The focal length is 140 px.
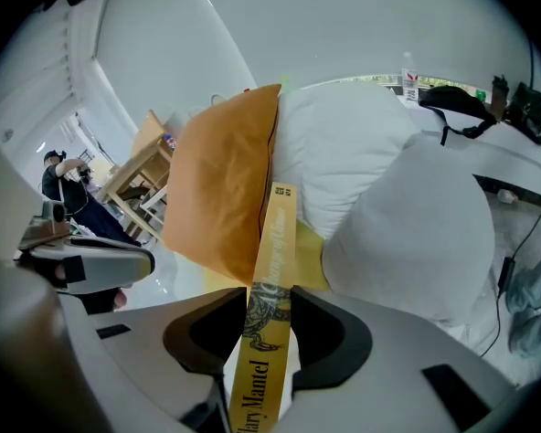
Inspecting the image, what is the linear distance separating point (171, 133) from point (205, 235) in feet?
5.231

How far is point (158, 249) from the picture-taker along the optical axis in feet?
3.734

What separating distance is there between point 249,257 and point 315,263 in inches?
6.37

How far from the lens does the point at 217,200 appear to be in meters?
0.288

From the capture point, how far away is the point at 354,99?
188 millimetres

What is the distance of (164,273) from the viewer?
36.54 inches

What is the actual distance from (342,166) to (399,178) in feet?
0.342

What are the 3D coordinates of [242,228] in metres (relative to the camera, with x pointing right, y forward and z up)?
(-0.058, 0.285, -0.026)

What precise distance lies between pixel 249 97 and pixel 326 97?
0.652 ft

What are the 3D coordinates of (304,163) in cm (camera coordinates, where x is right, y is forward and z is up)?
(8.2, 31.7, 12.7)

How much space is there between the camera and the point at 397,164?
0.517 ft

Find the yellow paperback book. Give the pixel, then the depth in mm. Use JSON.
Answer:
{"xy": [274, 249], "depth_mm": 110}

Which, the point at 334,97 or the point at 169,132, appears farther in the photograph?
the point at 169,132

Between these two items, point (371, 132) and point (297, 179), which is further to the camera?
point (297, 179)

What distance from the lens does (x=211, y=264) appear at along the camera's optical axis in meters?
0.292

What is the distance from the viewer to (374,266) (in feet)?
0.501

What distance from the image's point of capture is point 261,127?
0.973 ft
